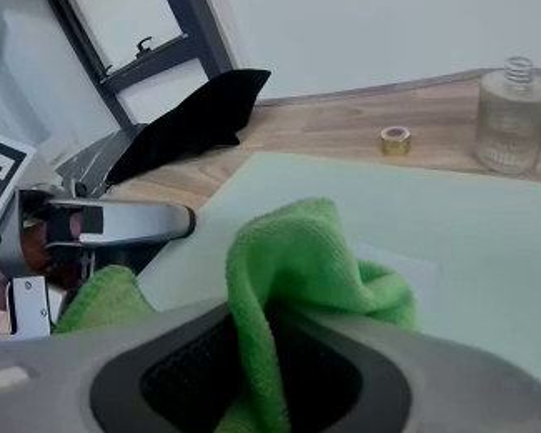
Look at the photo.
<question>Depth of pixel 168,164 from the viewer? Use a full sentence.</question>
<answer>From the lens, pixel 168,164 is about 42.4 cm away.</answer>
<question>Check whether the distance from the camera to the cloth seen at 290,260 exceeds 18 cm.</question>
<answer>no</answer>
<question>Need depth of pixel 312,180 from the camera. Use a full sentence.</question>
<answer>From the viewpoint of this photo, pixel 312,180 is 18.0 cm away.</answer>
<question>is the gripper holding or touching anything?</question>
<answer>yes, it looks like it's got a green cloth in its jaws.</answer>
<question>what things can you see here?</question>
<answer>there's a green cloth, a clear glass bottle, a gold ring-shaped cap, a pale mat on a wooden surface, a black pointed object, a window and parts of a gripper.</answer>
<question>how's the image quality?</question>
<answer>it's fairly well lit but a bit soft and blurry, with little fine detail.</answer>
